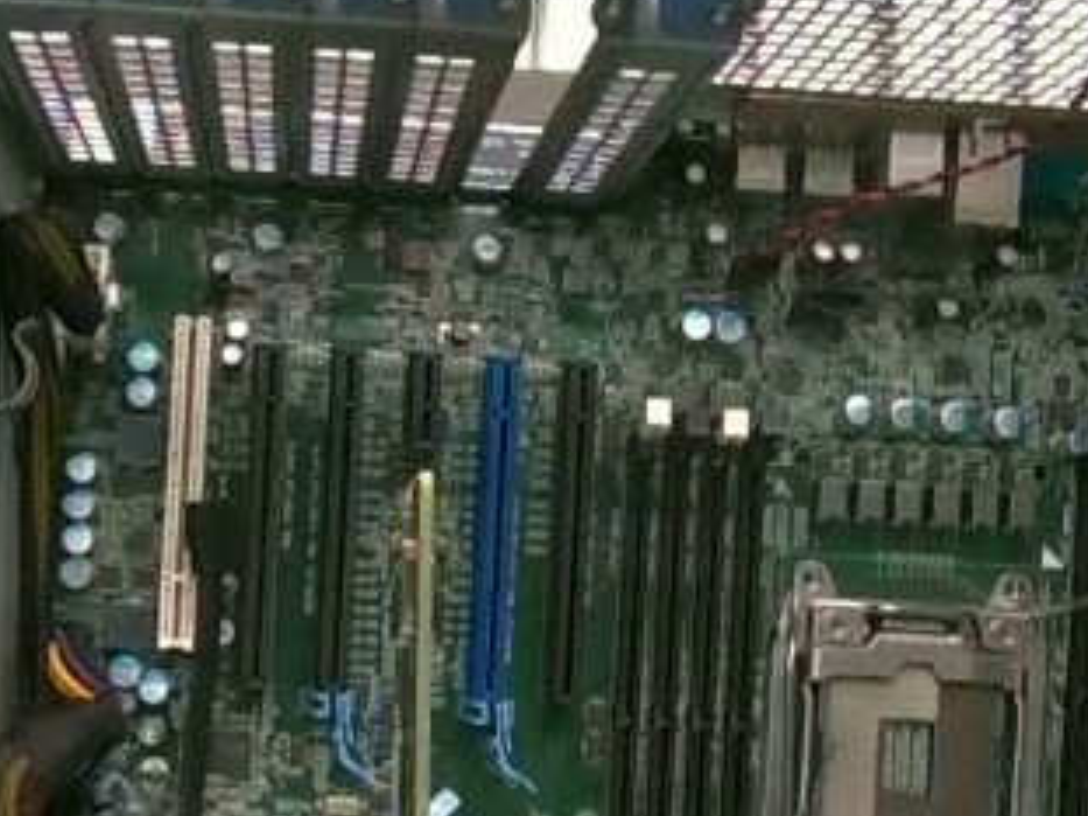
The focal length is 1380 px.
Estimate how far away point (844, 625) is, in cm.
37.0
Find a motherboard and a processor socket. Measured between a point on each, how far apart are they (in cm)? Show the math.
Motherboard: pixel (841, 495), depth ≈ 36.8 cm
Processor socket: pixel (911, 705), depth ≈ 37.2 cm
Offset across the image ≈ 6.0 cm
Depth offset = 37.2 - 36.8 = 0.4 cm
Straight-line distance = sqrt(offset across the image^2 + depth offset^2) = sqrt(6.0^2 + 0.4^2) = 6.0 cm
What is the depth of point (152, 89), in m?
0.30
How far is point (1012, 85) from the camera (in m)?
0.32
